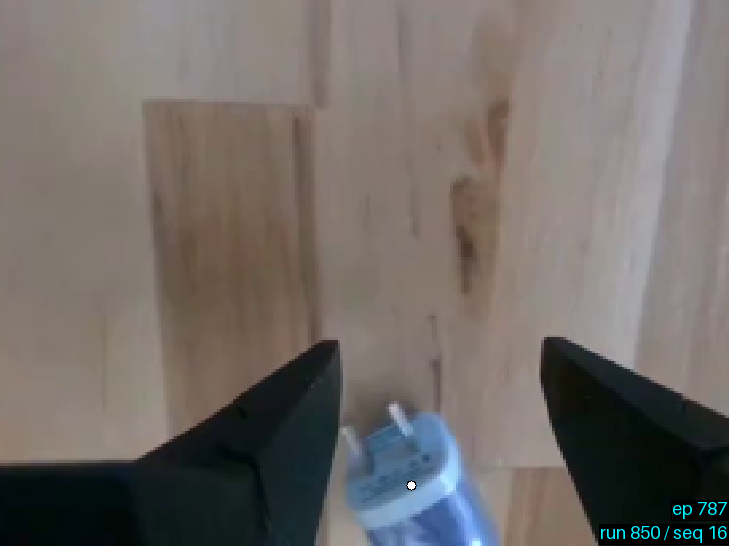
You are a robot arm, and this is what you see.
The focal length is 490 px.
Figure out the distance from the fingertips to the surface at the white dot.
0.031 m
